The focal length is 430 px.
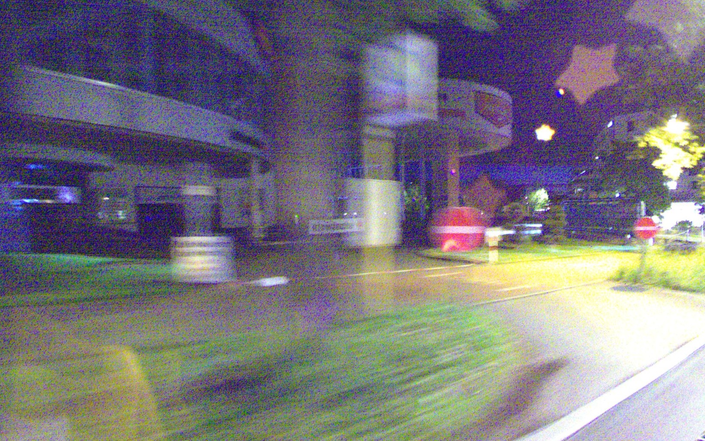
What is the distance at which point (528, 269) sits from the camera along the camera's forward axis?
12.0m

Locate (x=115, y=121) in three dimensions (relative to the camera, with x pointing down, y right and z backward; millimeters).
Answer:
(-3391, -8420, -15600)

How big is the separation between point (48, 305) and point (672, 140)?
19940 millimetres

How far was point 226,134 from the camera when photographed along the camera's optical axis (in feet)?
67.8

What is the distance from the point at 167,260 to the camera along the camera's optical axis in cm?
1028

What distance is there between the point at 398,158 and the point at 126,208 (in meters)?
45.7

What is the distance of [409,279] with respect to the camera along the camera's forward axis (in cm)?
969

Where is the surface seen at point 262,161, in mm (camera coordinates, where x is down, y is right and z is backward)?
(-3685, -5911, -28380)

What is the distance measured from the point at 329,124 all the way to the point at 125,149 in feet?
88.9

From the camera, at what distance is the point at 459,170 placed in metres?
68.3

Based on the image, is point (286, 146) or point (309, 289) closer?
point (309, 289)

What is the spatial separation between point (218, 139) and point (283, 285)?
44.7 feet

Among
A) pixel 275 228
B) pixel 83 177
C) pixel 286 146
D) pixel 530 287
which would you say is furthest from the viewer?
pixel 286 146

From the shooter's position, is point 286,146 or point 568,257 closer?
point 568,257

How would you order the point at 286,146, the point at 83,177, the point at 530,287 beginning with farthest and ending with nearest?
the point at 286,146
the point at 83,177
the point at 530,287

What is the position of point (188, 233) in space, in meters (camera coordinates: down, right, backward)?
(0.25, -3.25, -8.60)

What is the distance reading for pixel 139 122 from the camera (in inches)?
643

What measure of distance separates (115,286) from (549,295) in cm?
798

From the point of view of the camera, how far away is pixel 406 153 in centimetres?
6406

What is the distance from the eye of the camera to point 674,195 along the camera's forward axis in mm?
72322

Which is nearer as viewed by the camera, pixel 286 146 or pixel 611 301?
pixel 611 301

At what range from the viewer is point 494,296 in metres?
7.85

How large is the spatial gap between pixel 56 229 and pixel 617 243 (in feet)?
125
